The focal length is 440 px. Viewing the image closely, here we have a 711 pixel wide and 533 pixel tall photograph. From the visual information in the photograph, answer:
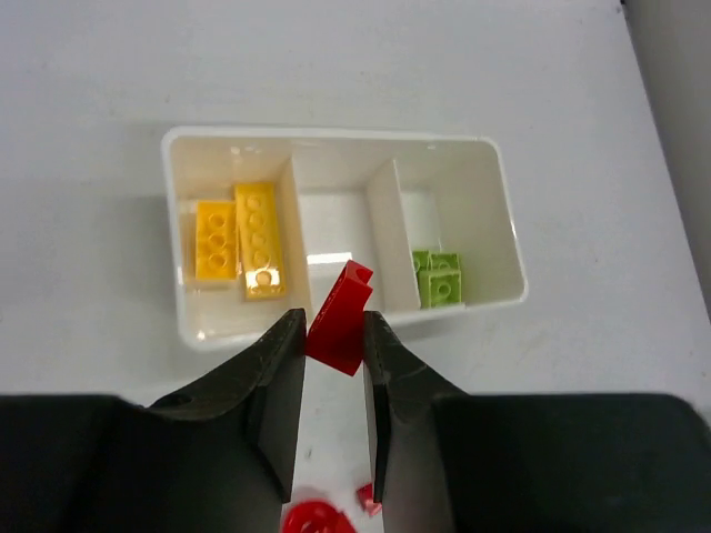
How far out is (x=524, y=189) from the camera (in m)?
0.490

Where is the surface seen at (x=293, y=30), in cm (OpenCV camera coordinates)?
(-6.2, -23.6, 41.9)

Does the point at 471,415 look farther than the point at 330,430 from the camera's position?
No

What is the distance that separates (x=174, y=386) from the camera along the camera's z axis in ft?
1.081

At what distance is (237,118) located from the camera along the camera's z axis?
0.384 m

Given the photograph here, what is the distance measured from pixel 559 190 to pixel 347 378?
1.105 feet

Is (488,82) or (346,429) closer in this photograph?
(346,429)

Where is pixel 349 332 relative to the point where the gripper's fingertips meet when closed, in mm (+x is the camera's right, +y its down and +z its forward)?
(3, 4, -3)

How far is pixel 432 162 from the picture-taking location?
38.2 centimetres

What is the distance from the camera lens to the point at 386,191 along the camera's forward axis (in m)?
0.373

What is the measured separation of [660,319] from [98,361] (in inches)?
23.83

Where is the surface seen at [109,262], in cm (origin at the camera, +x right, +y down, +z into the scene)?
(-18.9, -0.8, 32.8)

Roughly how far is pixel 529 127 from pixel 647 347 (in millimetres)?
299

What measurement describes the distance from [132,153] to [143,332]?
5.66 inches

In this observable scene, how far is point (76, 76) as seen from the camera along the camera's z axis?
1.122 ft

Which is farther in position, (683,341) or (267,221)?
(683,341)

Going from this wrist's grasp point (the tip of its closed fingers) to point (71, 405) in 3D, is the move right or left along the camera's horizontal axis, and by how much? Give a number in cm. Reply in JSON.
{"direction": "left", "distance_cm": 1.6}

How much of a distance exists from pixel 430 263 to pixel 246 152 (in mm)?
187

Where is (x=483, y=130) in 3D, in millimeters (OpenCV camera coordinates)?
(140, -159, 483)

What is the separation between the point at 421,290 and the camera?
386 millimetres

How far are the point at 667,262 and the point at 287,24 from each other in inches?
21.19

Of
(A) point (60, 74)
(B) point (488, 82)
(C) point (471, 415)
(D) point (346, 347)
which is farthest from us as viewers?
(B) point (488, 82)

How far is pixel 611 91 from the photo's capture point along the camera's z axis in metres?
0.577

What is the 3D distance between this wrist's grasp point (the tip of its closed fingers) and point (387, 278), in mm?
241

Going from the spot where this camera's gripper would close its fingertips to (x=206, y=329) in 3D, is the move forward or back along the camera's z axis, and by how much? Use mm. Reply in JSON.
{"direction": "forward", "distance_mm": 192}

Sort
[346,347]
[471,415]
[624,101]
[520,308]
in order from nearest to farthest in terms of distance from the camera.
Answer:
1. [471,415]
2. [346,347]
3. [520,308]
4. [624,101]

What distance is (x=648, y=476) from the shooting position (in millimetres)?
30
